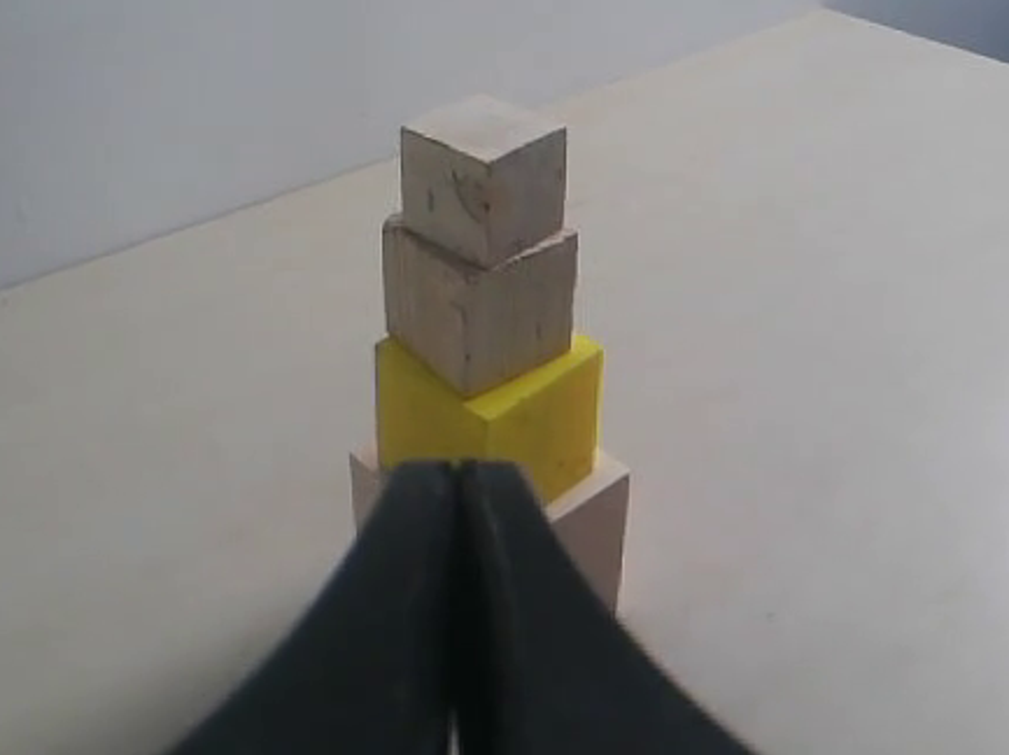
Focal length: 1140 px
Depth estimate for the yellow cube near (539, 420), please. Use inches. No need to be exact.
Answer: 16in
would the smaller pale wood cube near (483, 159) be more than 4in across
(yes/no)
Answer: No
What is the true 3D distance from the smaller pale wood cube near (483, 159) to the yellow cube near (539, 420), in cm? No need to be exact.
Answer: 10cm
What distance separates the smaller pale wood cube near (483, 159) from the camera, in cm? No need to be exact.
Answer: 35cm
